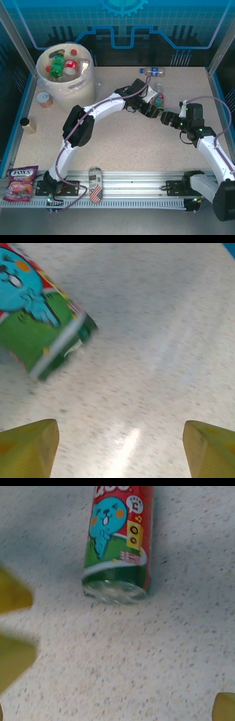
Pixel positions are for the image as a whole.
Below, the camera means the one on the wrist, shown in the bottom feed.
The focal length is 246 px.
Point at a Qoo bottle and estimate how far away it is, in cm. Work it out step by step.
Location: (117, 531)
Edge pixels: (88, 532), (151, 536)
Size in the image = sqrt((151 - 88)^2 + (536 - 532)^2) = 63 px
Actual size ≈ 5.6 cm
Depth = focal length * actual size / size in the image = 246 * 5.6 / 63 = 21.9 cm
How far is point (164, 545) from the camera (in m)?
0.25
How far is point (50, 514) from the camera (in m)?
0.33
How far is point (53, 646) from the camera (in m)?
0.27
